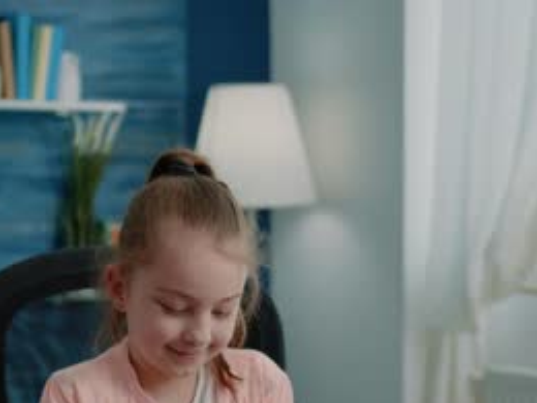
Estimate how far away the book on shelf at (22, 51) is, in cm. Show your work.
Edges: (21, 12), (26, 99)
Real size ~ 25.0 cm
Size in pixels = sqrt((26 - 21)**2 + (99 - 12)**2) = 87 px
Focal length ~ 1660 px
Distance from the camera = focal length * real size / size in pixels = 1660 * 25.0 / 87 = 477.0 cm
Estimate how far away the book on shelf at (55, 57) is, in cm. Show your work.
Edges: (59, 24), (51, 100)
Real size ~ 22.1 cm
Size in pixels = sqrt((59 - 51)**2 + (100 - 24)**2) = 76 px
Distance from the camera = focal length * real size / size in pixels = 1660 * 22.1 / 76 = 482.7 cm
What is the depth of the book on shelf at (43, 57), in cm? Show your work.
Edges: (44, 23), (36, 101)
Real size ~ 22.5 cm
Size in pixels = sqrt((44 - 36)**2 + (101 - 23)**2) = 78 px
Distance from the camera = focal length * real size / size in pixels = 1660 * 22.5 / 78 = 478.8 cm
